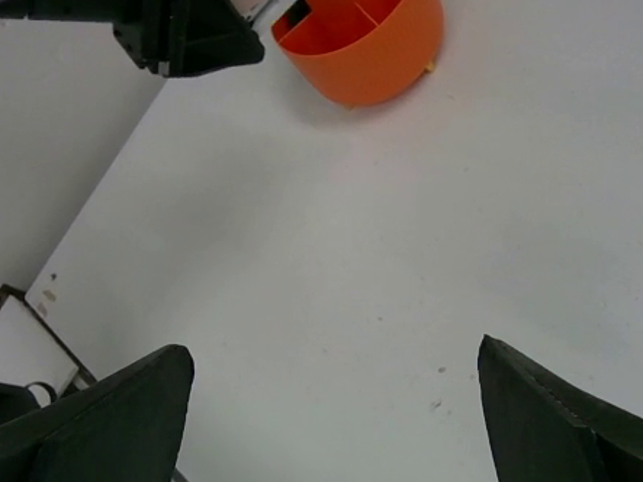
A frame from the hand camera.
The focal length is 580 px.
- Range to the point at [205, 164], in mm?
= 667
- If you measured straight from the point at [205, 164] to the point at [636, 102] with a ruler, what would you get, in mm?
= 441
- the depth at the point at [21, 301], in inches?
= 29.4
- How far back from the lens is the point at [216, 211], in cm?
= 62.8
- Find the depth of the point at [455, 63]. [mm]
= 544
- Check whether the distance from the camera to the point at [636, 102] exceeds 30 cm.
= Yes
